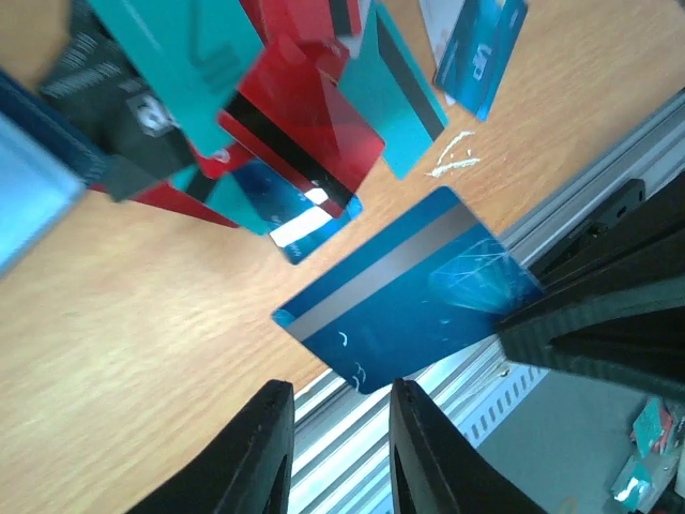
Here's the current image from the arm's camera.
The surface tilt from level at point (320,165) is 3°.
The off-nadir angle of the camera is 34°.
